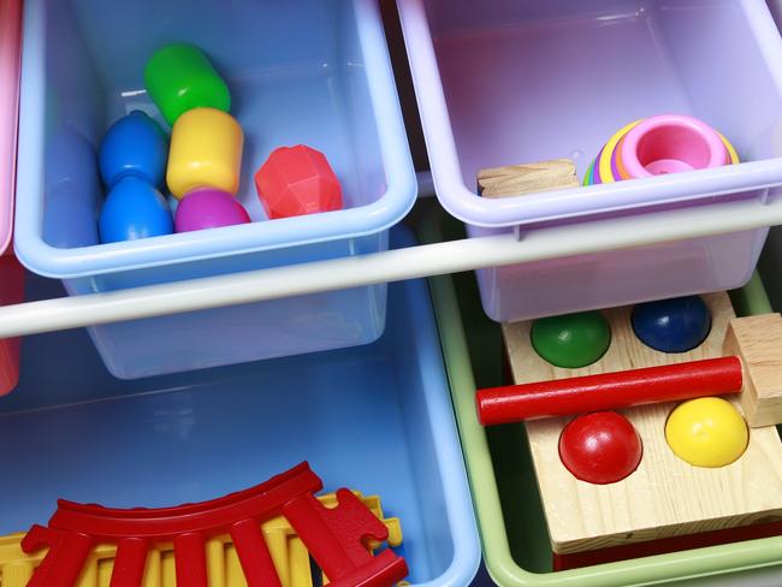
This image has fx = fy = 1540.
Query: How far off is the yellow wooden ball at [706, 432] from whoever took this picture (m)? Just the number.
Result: 0.846
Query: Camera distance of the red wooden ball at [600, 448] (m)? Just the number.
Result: 0.838
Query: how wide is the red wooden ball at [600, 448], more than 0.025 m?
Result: Yes
